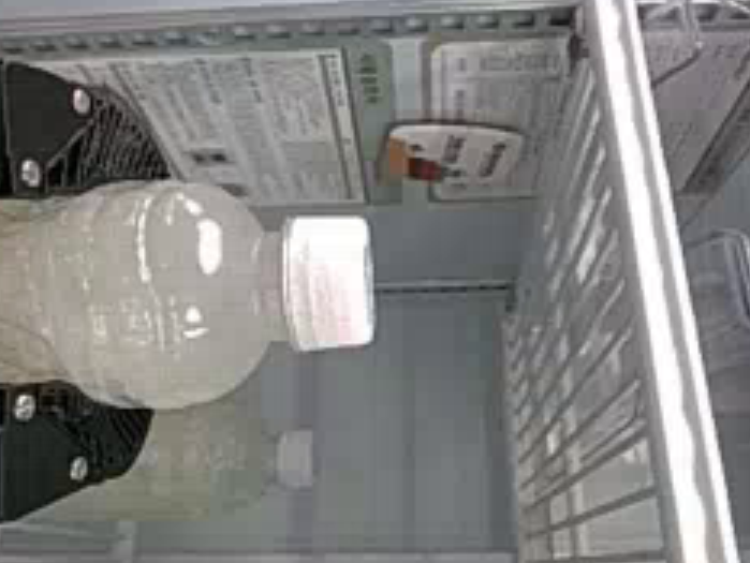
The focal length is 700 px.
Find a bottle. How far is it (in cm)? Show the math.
Pixel: (123, 291)
Opposite edges: (88, 194), (88, 394)
Apparent size = 394 − 194 = 200 px
Real size ≈ 4.2 cm
Depth = focal length × real size / apparent size = 700 × 4.2 / 200 = 14.7 cm
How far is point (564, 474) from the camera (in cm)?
33.5
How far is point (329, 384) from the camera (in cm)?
54.5
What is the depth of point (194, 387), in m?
0.15
